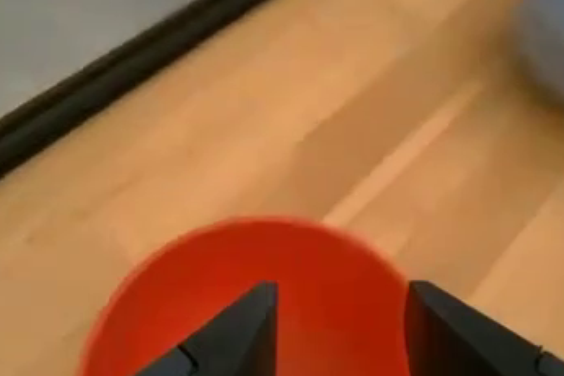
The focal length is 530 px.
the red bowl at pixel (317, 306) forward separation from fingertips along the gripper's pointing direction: 0.142 m
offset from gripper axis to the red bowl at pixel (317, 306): 0.000 m to the left / 0.082 m down
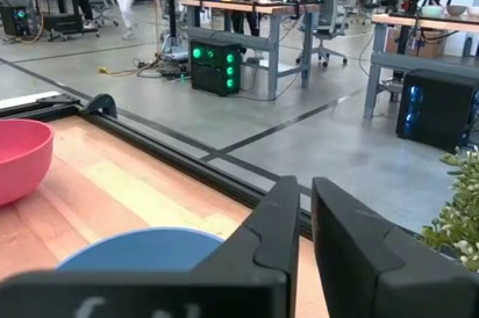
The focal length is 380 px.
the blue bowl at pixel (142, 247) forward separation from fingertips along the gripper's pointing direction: 0.153 m
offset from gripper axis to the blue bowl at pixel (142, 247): 0.105 m to the left / 0.132 m down
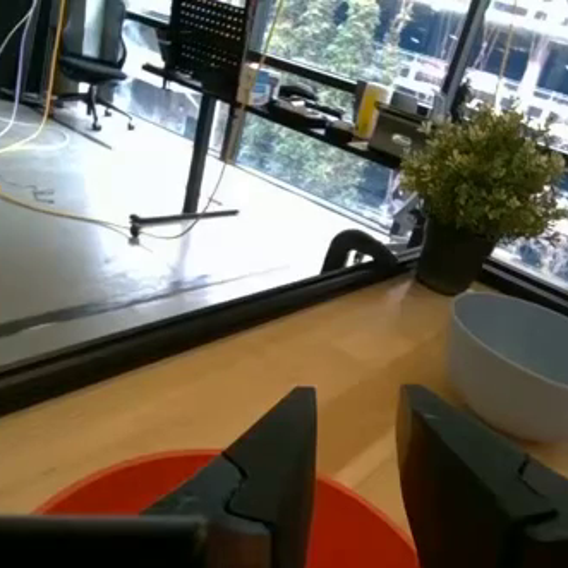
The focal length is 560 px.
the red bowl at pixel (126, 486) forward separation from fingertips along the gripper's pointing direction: 0.072 m
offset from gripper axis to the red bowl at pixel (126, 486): 0.077 m to the left / 0.073 m down
